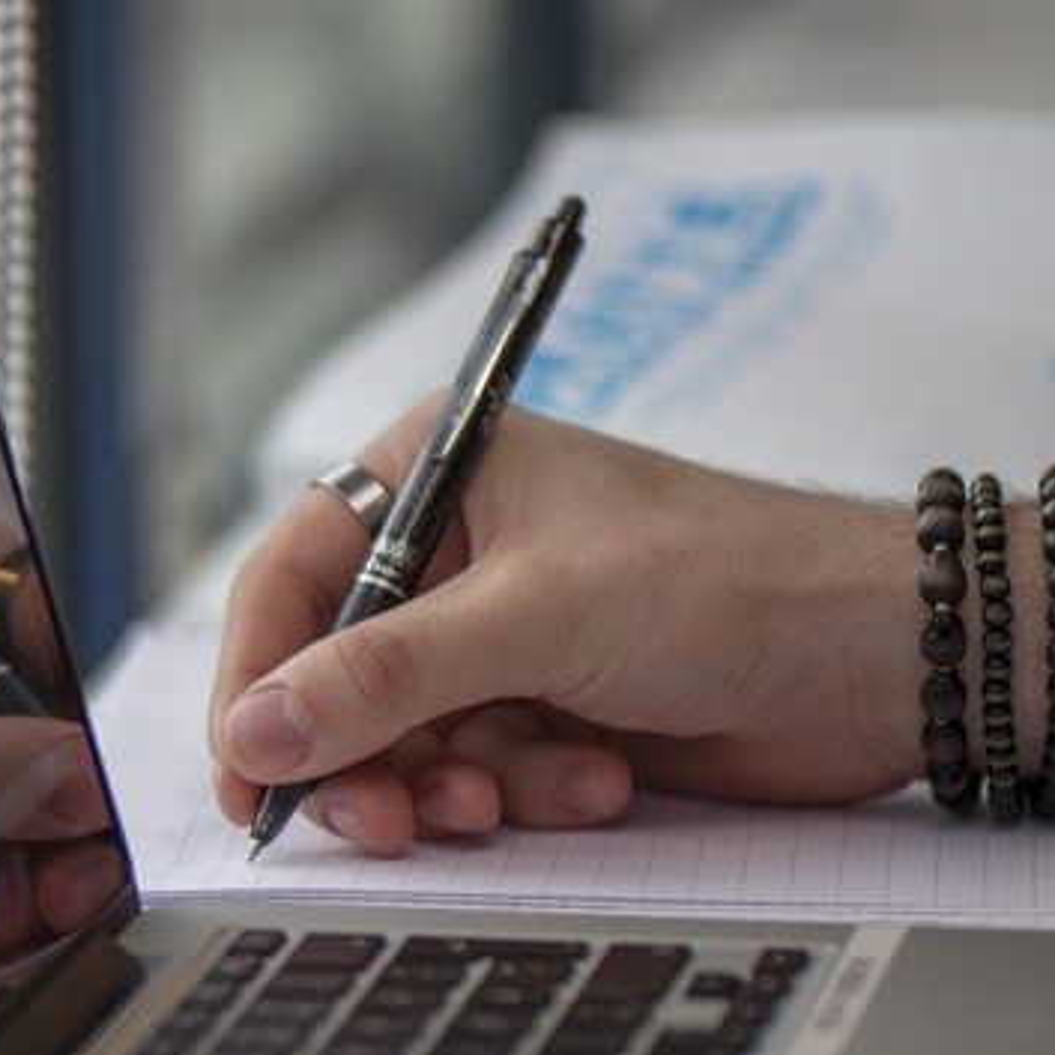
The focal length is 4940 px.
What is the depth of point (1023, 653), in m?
0.98
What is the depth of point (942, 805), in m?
0.99
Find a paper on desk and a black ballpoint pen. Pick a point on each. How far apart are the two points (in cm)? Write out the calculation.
Paper on desk: pixel (871, 294), depth ≈ 127.6 cm
Black ballpoint pen: pixel (446, 455), depth ≈ 100.0 cm
Gap in the image plane ≈ 14.0 cm
Depth gap = 127.6 - 100.0 = 27.6 cm
Straight-line distance = √(gap in the image plane² + depth gap²) = √(14.0² + 27.6²) = 30.9 cm
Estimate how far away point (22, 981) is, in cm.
87.7
